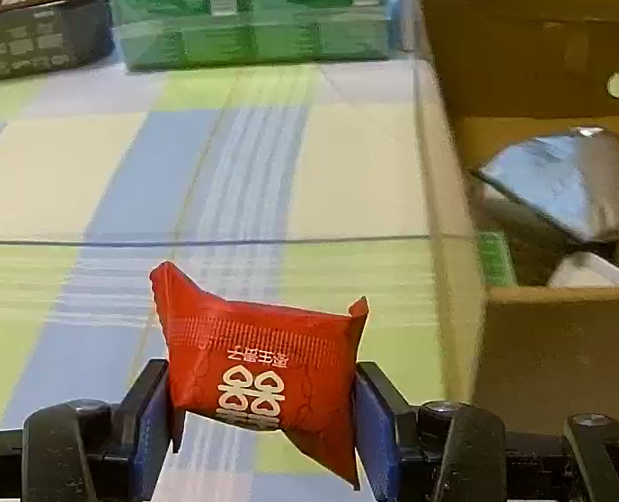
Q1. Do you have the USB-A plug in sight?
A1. no

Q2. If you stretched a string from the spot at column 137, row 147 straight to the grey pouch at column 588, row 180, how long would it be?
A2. About 13.6 inches apart.

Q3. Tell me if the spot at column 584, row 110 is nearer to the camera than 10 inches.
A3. no

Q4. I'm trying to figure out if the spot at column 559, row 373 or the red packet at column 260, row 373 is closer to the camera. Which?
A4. That's the red packet at column 260, row 373.

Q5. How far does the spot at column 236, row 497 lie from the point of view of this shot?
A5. It's roughly 11.6 inches from the lens.

